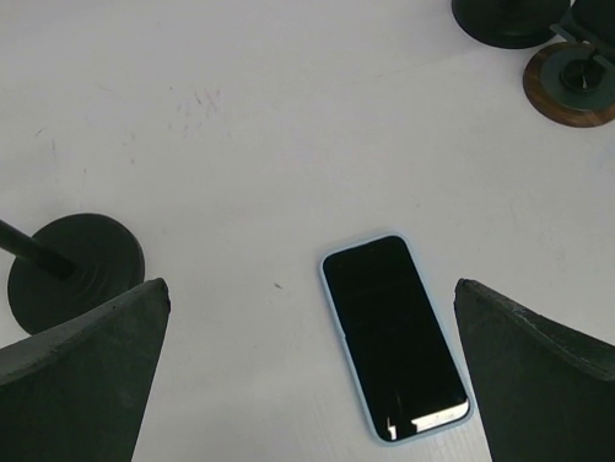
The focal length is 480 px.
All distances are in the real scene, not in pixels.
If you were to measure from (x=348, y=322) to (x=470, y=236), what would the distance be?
122 millimetres

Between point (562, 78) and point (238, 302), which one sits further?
point (562, 78)

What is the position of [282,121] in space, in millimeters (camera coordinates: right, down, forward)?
(-23, -102, 448)

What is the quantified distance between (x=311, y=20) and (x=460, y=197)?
242 millimetres

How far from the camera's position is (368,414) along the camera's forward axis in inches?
13.31

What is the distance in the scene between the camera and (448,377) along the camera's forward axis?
34.1 centimetres

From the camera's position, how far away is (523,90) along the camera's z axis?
1.428 feet

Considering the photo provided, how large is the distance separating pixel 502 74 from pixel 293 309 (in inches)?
11.41

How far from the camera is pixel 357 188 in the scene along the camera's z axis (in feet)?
1.357

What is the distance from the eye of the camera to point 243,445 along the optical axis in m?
0.345

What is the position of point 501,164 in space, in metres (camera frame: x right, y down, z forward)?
(0.166, -0.057, 0.409)

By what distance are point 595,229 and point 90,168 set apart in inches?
17.39

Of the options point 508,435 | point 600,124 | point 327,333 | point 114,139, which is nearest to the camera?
point 508,435

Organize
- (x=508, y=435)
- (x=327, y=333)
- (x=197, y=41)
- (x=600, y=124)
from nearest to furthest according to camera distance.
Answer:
1. (x=508, y=435)
2. (x=327, y=333)
3. (x=600, y=124)
4. (x=197, y=41)

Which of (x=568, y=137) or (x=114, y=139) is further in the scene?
(x=114, y=139)

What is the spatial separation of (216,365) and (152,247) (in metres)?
0.117

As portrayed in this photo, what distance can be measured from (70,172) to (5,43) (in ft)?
0.649

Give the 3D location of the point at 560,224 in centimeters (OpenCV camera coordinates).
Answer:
(20.4, -0.5, 38.4)

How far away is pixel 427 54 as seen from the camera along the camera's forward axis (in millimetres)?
461

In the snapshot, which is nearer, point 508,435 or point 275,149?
point 508,435

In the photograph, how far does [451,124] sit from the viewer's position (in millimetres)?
429

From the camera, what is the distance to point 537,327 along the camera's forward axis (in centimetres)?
10.1

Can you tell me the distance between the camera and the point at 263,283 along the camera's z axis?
1.279 ft
